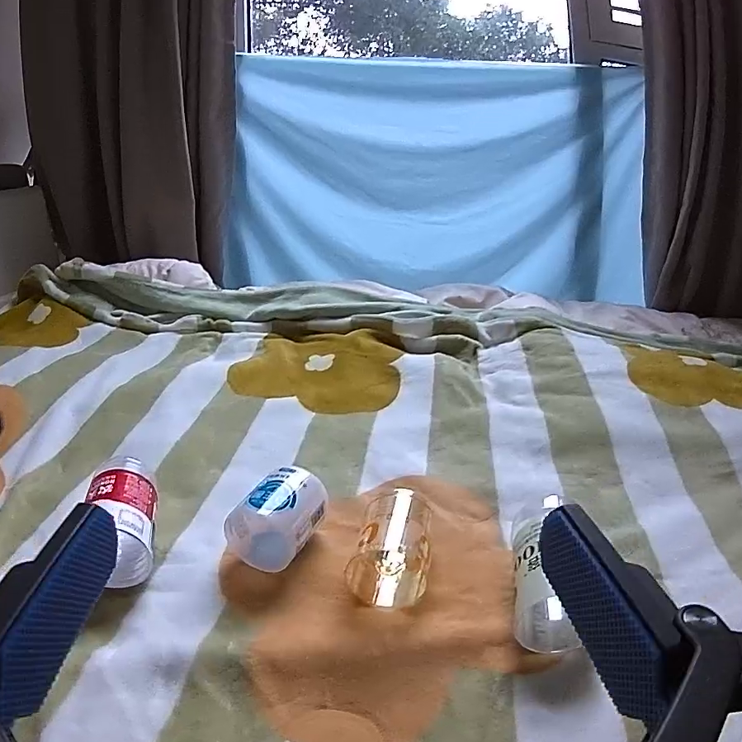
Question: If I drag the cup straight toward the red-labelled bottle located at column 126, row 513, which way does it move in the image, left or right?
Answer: left

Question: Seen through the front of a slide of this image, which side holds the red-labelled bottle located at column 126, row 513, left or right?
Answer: left

